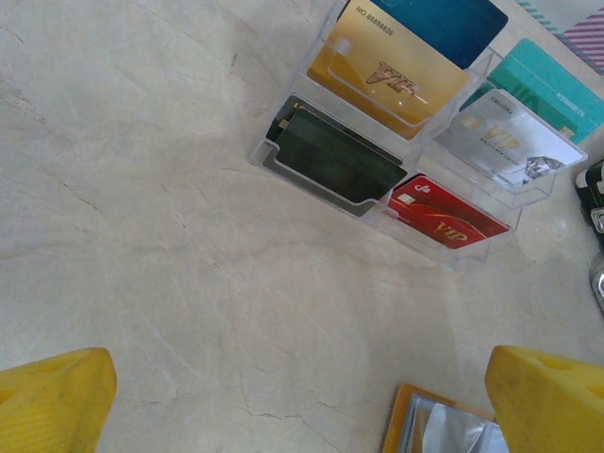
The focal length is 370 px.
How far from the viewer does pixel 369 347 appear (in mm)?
274

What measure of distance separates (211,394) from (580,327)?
365 millimetres

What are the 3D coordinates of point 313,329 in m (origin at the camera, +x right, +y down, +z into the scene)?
(0.012, 0.072, 0.260)

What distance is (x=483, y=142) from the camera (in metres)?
0.26

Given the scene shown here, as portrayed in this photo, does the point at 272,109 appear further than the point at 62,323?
Yes

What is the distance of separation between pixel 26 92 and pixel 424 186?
0.833 feet

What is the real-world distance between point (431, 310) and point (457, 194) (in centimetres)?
10.1

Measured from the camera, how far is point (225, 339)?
0.776 feet

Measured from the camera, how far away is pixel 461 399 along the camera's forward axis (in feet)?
0.98

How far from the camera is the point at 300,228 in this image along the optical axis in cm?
26.8

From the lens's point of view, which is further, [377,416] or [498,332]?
[498,332]

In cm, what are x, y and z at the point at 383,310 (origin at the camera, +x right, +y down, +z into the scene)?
(6.7, 6.4, 28.4)

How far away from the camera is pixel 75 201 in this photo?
8.50 inches

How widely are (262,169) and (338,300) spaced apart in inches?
4.30

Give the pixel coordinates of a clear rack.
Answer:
[268, 151]

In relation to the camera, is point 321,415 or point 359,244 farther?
point 359,244

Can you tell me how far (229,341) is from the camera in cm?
23.7

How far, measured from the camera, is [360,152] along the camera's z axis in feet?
0.79
